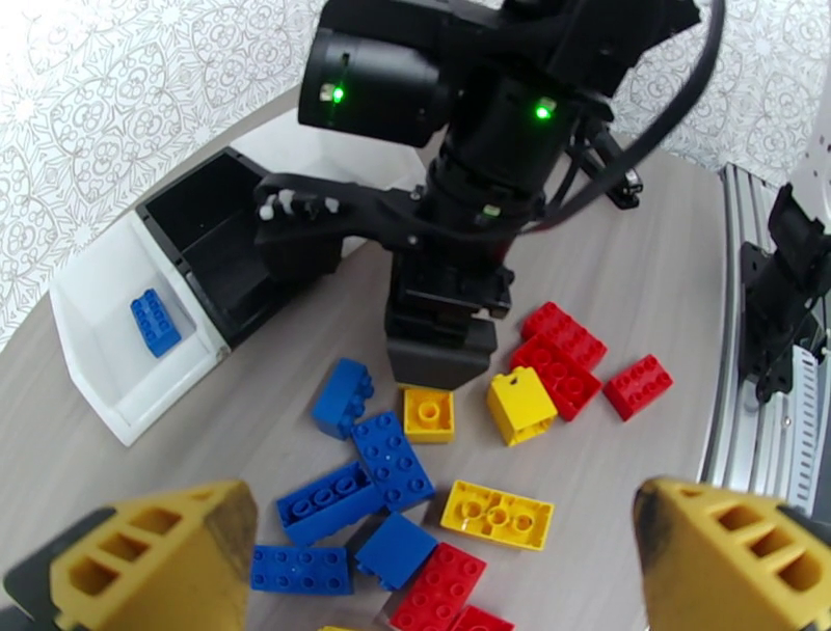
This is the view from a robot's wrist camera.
To place a cup beside the blue lego at (160, 333) on the side away from the blue brick at (396, 471), should it go right or left of the blue lego at (160, 333) in the image? Answer: Left
Supposing the image were spun a quarter turn four times, would the blue brick at (396, 471) lie to the left or right of the yellow brick at (524, 412)? Answer: Left
If the image were flipped left-to-right, on which side of the blue lego at (160, 333) would the yellow brick at (524, 412) be, right or left? Answer: Left
